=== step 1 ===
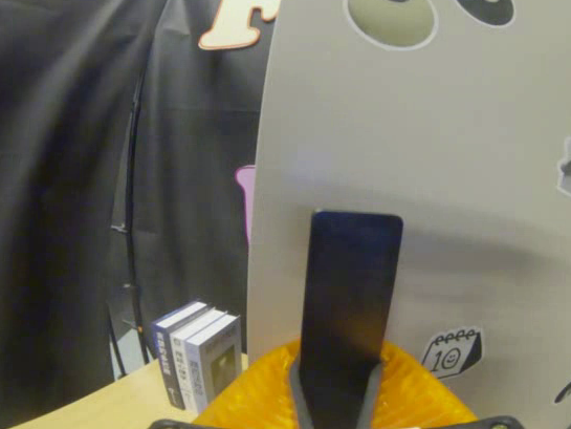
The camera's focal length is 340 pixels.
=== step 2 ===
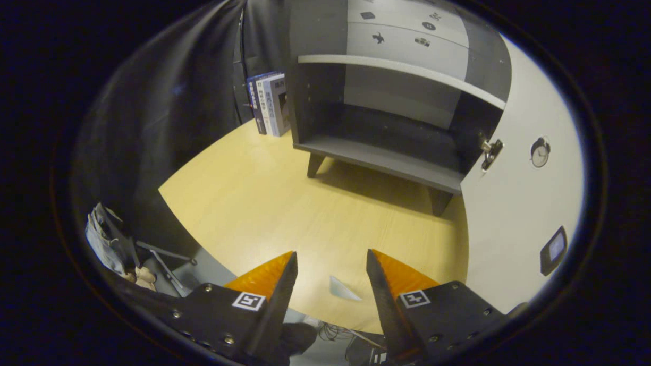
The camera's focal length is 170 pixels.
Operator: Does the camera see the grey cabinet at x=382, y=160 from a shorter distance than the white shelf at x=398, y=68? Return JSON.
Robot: {"value": false}
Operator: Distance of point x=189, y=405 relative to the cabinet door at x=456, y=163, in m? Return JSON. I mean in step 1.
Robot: {"value_m": 0.685}
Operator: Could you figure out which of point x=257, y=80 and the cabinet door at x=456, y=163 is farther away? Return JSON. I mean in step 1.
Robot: {"value": "point x=257, y=80"}
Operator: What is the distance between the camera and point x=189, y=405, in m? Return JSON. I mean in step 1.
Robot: {"value_m": 0.564}
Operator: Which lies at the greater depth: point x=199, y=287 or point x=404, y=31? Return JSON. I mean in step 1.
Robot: {"value": "point x=199, y=287"}
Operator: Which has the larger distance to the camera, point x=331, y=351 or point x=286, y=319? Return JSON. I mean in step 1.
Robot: {"value": "point x=286, y=319"}
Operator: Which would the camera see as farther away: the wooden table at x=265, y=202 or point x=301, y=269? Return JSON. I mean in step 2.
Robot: {"value": "wooden table at x=265, y=202"}
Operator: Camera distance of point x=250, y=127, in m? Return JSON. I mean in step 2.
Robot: {"value_m": 0.636}
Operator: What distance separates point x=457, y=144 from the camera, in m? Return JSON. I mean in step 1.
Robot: {"value_m": 0.133}
